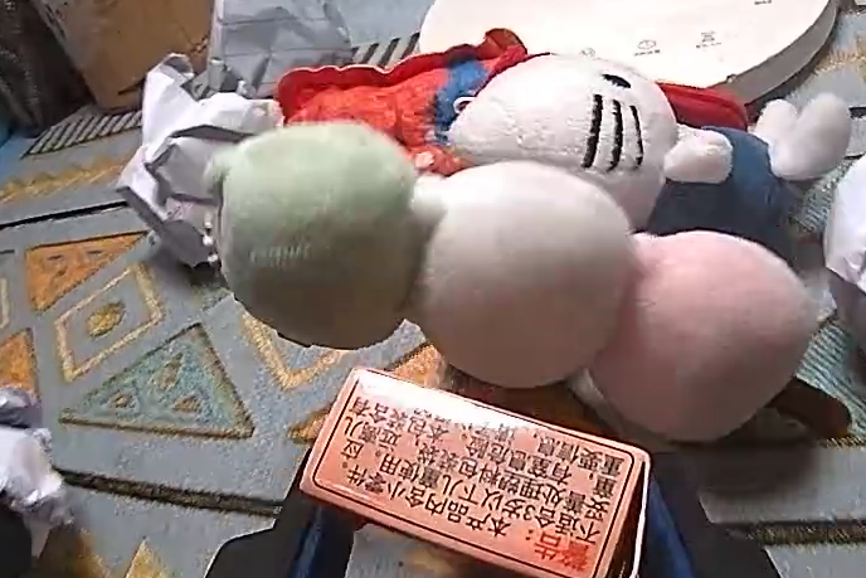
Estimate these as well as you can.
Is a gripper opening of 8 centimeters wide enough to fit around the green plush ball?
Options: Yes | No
Yes
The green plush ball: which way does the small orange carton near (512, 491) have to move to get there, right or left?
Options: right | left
left
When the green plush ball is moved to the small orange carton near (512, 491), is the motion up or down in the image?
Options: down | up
down
